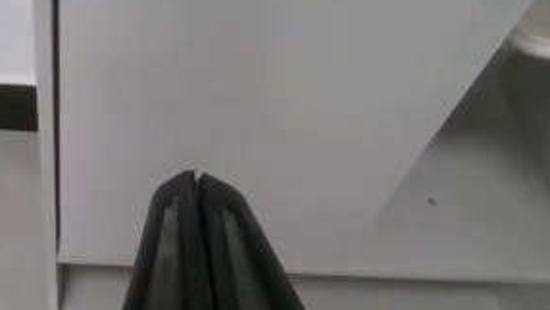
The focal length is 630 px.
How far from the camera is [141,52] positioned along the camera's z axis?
295mm

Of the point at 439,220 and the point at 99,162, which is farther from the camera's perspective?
the point at 439,220

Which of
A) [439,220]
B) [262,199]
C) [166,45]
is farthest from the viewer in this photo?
[439,220]

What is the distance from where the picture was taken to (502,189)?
56.4 cm

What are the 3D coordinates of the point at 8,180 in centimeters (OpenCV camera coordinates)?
(-25.5, 2.2, 56.8)

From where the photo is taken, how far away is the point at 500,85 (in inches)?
25.13

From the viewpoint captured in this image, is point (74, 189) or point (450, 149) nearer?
point (74, 189)

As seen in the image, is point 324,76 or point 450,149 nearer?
point 324,76

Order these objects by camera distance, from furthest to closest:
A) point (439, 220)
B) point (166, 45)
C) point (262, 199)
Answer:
point (439, 220) > point (262, 199) > point (166, 45)

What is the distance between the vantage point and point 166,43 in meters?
0.294

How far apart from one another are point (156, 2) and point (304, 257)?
0.787 ft

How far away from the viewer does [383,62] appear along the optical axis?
0.326 metres

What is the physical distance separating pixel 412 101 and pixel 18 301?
36.1 centimetres

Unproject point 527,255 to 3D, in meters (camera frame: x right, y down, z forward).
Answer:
(0.192, 0.080, 0.533)

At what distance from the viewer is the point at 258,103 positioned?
13.15 inches

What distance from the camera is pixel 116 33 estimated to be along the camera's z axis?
0.934 feet

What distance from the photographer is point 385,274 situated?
49.5 centimetres

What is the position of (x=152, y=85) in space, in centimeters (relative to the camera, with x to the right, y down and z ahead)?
(-6.2, -3.5, 31.2)

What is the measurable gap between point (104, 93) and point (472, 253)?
335 mm

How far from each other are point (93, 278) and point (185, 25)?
0.310 m

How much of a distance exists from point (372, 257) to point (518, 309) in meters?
0.208

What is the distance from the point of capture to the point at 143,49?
0.294m

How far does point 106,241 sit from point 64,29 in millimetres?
174
